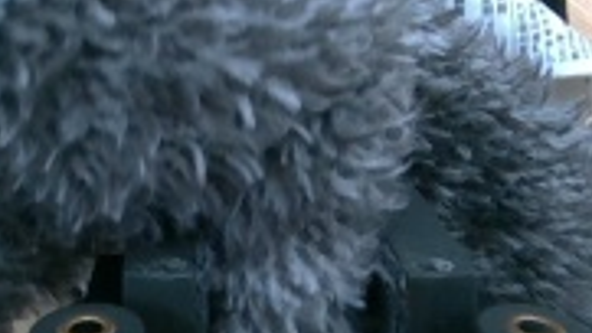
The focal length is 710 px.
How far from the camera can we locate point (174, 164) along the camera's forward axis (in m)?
0.081

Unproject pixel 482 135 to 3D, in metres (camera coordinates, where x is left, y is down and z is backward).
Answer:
(-0.026, -0.004, -0.105)

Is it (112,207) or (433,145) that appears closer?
(112,207)

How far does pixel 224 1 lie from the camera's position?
0.254ft

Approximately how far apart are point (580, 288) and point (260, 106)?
5.6cm

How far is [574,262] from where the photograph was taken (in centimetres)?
10.5

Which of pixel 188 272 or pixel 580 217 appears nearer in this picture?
pixel 188 272

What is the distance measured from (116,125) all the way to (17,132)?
0.011 metres

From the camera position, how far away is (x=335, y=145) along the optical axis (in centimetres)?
8.3

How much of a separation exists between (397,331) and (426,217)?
0.057 ft

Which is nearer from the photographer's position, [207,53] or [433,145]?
[207,53]

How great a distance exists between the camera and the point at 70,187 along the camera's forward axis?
0.080 metres

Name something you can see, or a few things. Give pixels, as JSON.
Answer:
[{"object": "white printed label", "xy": [518, 21]}]

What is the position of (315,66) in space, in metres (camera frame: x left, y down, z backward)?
(-0.002, -0.011, -0.081)

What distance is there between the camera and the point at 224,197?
0.083 m

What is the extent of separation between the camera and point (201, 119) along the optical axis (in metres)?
0.079

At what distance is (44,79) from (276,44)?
0.026 metres

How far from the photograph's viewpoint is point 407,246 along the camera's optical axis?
0.083m
